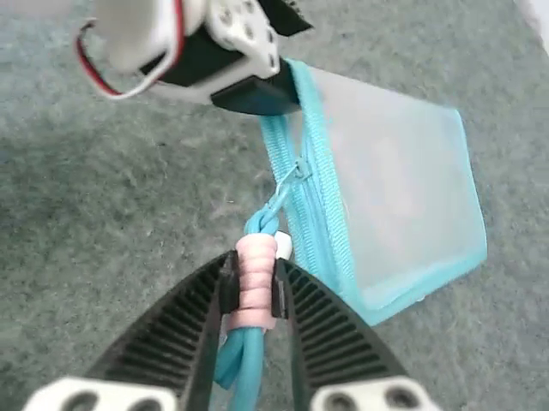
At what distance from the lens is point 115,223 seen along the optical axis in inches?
9.57

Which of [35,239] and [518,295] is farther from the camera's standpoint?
[518,295]

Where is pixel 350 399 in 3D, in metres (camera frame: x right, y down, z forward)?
(0.013, 0.037, 0.074)

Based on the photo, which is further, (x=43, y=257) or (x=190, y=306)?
(x=43, y=257)

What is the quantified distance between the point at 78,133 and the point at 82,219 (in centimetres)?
5.7

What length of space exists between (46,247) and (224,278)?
0.529ft

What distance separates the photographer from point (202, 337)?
94 millimetres

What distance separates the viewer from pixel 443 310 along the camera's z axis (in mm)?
295

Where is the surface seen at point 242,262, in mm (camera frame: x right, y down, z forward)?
(-15, 20, 140)

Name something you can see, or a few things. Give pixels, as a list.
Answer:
- blue zip cord [275,206]
- pouch [385,197]

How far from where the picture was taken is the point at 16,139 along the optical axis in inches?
9.37

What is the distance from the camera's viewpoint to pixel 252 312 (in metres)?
0.13

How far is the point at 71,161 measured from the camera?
0.24 meters

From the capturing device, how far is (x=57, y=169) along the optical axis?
24.1 centimetres

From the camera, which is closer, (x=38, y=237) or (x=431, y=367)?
(x=38, y=237)

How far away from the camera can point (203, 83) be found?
0.469 ft

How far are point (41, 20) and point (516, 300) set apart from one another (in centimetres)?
41.3

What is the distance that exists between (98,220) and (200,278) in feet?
0.50
